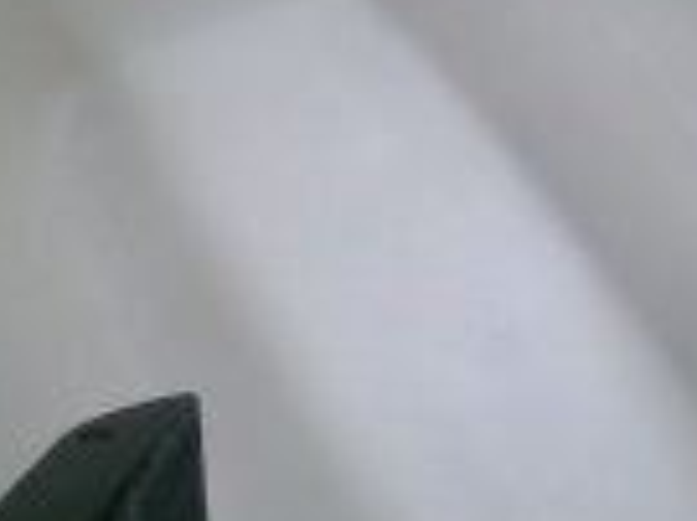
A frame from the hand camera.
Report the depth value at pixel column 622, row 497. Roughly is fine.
0.23 meters
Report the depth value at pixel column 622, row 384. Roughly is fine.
0.24 meters
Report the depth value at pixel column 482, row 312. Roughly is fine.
0.26 meters
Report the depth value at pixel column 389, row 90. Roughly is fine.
0.29 meters
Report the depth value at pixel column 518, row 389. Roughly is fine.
0.25 meters
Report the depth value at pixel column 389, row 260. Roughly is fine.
0.26 meters
